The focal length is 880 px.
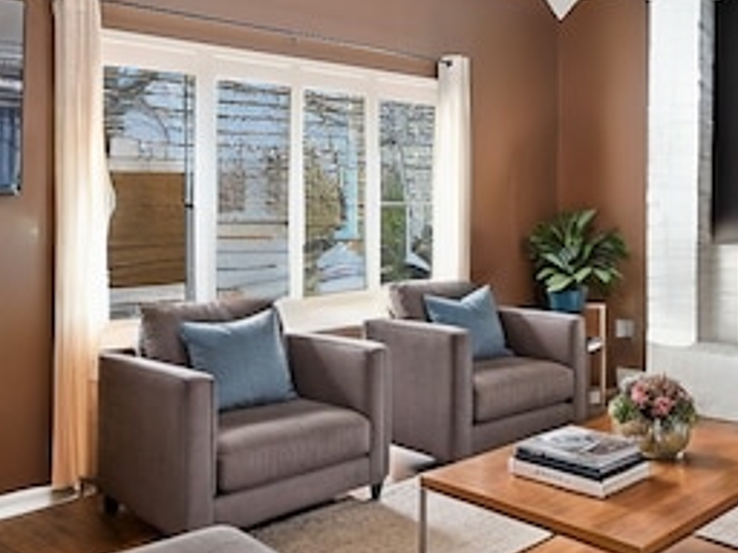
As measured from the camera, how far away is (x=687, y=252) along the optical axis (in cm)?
561

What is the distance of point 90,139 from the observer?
3945 mm

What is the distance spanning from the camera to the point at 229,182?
15.3 feet

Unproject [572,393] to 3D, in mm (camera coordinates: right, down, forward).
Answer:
(1143, 639, 4899)

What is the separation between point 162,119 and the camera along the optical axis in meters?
4.36

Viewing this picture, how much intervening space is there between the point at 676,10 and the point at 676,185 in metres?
1.14

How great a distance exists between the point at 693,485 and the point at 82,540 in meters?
2.35

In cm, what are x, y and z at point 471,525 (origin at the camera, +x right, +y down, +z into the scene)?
(43, 101, 367)

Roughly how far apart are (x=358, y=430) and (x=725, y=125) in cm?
343

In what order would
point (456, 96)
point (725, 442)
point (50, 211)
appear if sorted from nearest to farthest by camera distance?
1. point (725, 442)
2. point (50, 211)
3. point (456, 96)

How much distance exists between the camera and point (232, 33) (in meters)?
4.55

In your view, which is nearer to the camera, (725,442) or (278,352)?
(725,442)

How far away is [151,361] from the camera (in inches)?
147

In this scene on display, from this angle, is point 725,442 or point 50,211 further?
point 50,211

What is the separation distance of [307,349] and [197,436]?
923 mm

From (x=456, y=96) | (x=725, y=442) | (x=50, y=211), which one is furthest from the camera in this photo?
(x=456, y=96)

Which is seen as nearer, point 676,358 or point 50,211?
point 50,211

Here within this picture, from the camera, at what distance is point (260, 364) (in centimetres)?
392

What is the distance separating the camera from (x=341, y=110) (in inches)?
204

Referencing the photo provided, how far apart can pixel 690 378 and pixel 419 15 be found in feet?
9.47

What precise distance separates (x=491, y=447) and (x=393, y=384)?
591 millimetres

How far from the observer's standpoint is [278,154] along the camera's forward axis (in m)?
4.88

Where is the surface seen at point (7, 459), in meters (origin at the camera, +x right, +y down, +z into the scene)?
(-1.52, 0.76, 3.88)
